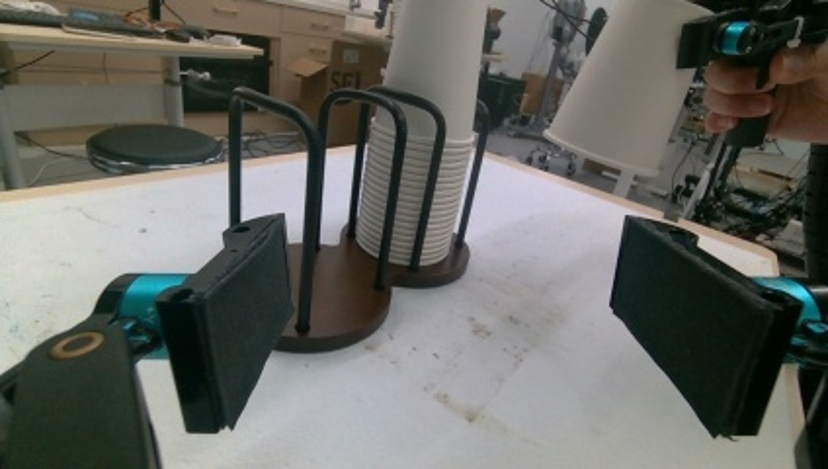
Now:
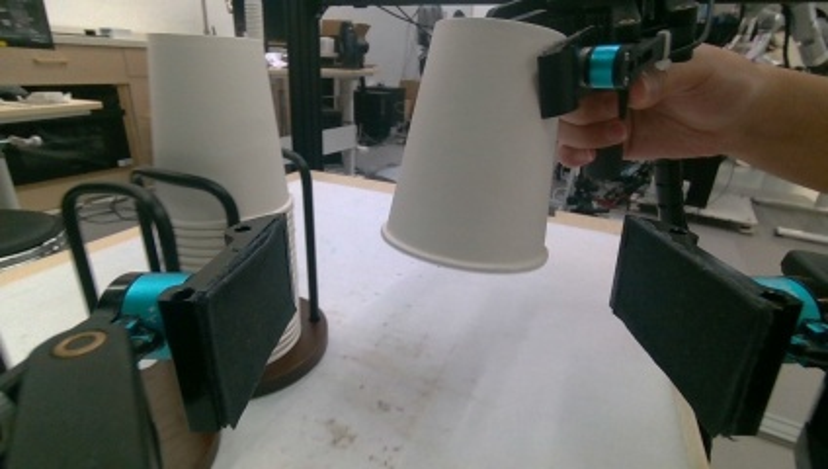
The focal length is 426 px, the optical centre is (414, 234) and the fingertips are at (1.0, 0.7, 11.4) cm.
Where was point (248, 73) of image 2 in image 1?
[475, 23]
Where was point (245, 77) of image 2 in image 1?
[473, 25]
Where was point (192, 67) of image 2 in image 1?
[438, 12]
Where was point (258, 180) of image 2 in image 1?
[459, 112]
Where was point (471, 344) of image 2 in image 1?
[588, 299]
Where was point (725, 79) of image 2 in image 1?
out of view
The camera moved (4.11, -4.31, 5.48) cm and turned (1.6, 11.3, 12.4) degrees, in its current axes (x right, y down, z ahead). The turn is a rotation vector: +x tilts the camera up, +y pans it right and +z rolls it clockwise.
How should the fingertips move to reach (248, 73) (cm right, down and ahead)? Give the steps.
Match in image 1: (475, 23)
Lens distortion: small
Without the rotation = (475, 23) rotated by (-1.6, -11.3, -12.4) degrees = (346, 38)
Shift in x = 346 - 248 = 98 px
Pixels from centre = 346 - 414 = -68 px
Depth = (focal length * move right - pixels from centre * move ahead) / shift = (426 * 4.11 - (-68) * 5.48) / 98 = (1750.86 - (-372.64)) / 98 = 2123.5 / 98 = 21.7 cm
Right of the camera ≈ -8.5 cm
Down from the camera ≈ -8.3 cm
From the fingertips = (right, down, depth) - fingertips = (-8.5, -8.3, 21.7) - (1.0, 0.7, 11.4) = (-9.5, -9.0, 10.3) cm
Between the fingers? no
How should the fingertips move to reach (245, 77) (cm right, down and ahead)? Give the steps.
Match in image 1: (473, 25)
Lens distortion: small
Without the rotation = (473, 25) rotated by (-1.6, -11.3, -12.4) degrees = (345, 40)
Shift in x = 345 - 245 = 100 px
Pixels from centre = 345 - 414 = -69 px
Depth = (focal length * move right - pixels from centre * move ahead) / shift = (426 * 4.11 - (-69) * 5.48) / 100 = (1750.86 - (-378.12)) / 100 = 2128.98 / 100 = 21.3 cm
Right of the camera = (x - centre x) * depth / focal length = (245 - 414) * 21.3 / 426 = -8.5 cm
Down from the camera = (y - centre y) * depth / focal length = (77 - 234) * 21.3 / 426 = -7.8 cm
From the fingertips = (right, down, depth) - fingertips = (-8.5, -7.8, 21.3) - (1.0, 0.7, 11.4) = (-9.5, -8.5, 9.9) cm
Between the fingers? no
